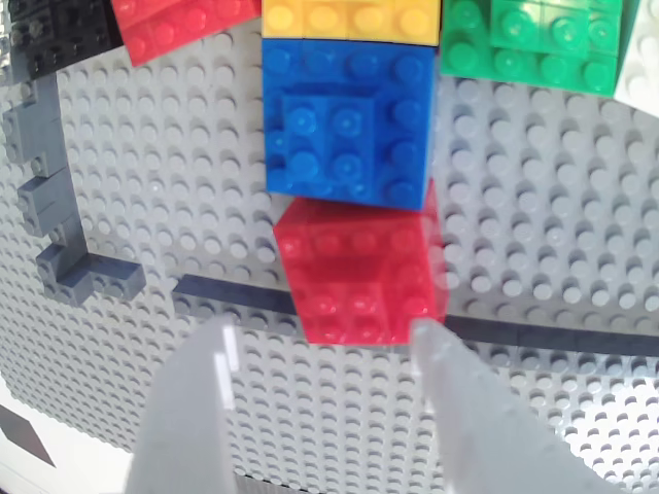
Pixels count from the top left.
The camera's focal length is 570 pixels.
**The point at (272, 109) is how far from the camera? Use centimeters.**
10.5 cm

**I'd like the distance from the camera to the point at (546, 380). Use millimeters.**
149 mm

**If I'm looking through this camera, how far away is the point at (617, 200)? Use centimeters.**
11.9 cm

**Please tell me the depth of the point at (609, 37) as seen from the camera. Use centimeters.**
7.6 cm

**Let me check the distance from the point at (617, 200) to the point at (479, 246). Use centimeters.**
3.6 cm

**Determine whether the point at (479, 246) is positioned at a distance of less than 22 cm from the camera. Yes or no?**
yes

